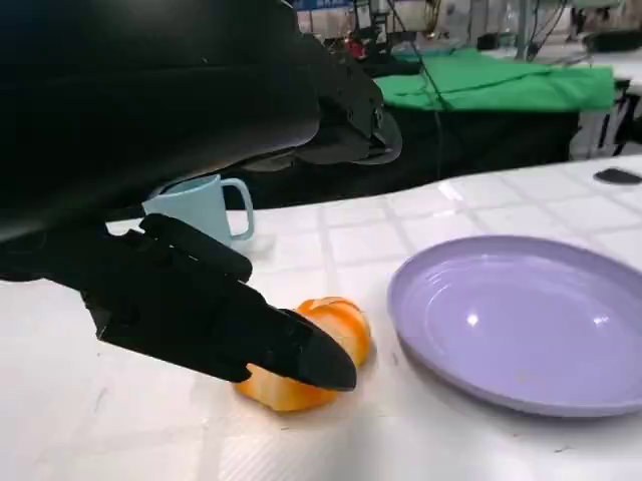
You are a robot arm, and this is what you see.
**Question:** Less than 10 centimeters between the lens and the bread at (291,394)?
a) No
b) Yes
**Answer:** a

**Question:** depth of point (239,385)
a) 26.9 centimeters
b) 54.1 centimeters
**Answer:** a

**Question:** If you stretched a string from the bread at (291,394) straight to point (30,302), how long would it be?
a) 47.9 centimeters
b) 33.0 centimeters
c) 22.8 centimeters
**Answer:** b

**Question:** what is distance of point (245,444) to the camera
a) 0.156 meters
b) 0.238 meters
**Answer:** b

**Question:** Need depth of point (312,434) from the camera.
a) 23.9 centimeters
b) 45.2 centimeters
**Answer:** a

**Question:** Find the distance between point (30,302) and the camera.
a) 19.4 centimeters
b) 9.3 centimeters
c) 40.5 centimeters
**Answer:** c

